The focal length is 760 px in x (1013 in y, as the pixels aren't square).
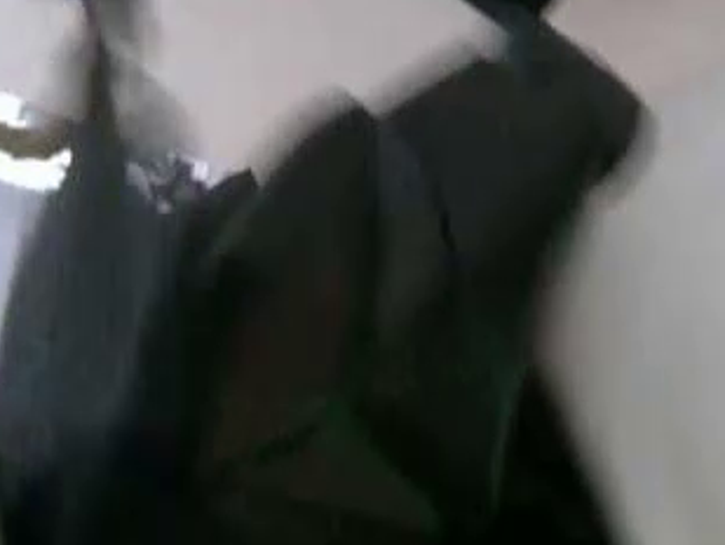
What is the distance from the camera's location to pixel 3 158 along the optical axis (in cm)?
126.5

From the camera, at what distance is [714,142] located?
59.8 cm

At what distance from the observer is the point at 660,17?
532 mm

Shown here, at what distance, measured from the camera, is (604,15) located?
545mm

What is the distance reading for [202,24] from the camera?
0.61 m

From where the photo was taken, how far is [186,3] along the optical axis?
0.60 metres

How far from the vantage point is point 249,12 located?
0.58 meters

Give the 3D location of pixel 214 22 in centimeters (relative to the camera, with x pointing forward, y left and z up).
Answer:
(60.7, 11.2, 14.6)

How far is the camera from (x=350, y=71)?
2.007ft

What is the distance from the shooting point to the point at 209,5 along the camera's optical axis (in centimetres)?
58.9
